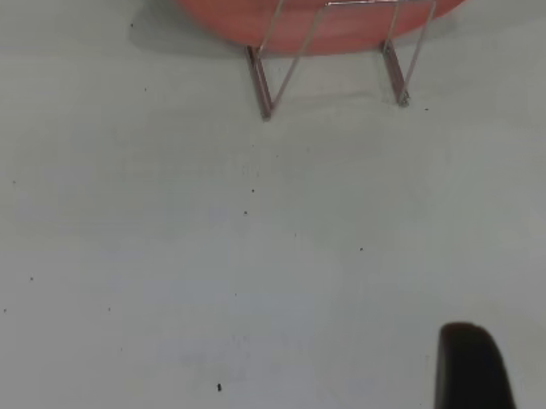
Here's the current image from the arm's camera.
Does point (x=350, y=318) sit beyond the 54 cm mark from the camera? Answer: No
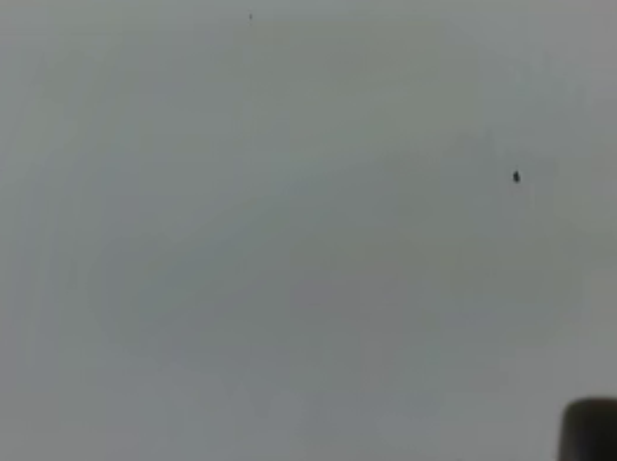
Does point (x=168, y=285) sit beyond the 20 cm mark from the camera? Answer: Yes
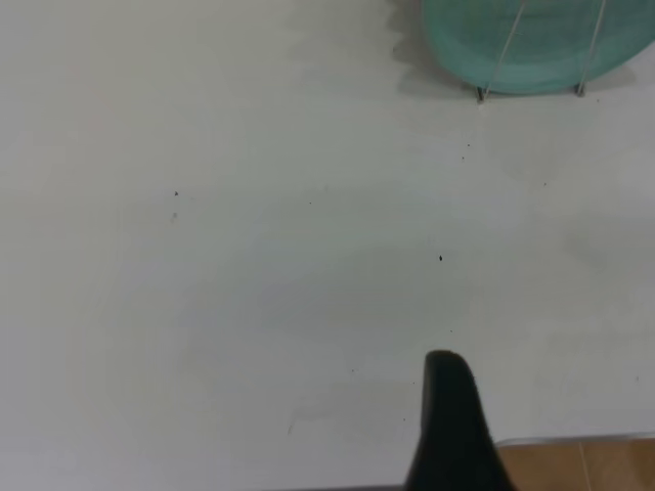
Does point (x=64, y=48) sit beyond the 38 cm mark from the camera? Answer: Yes
